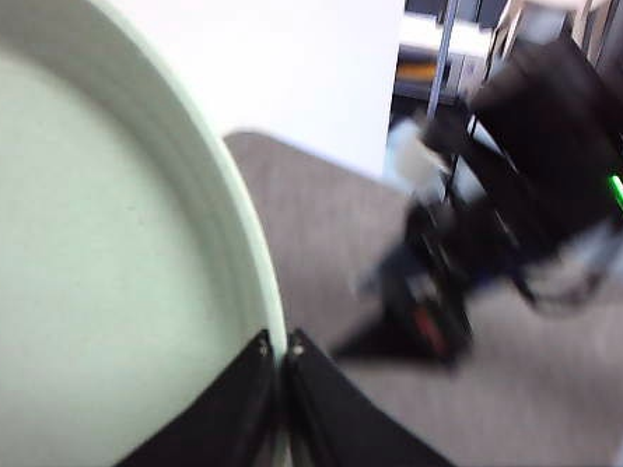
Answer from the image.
Which has the larger depth value, point column 147, row 63 or point column 406, row 410?
Answer:
Point column 406, row 410.
Depth to point column 419, row 414, please. I need it in centimeters.
Answer:
75.1 cm.
So how far is point column 406, row 410 from point column 518, row 111 in centimeters?
Answer:
49.6 cm.
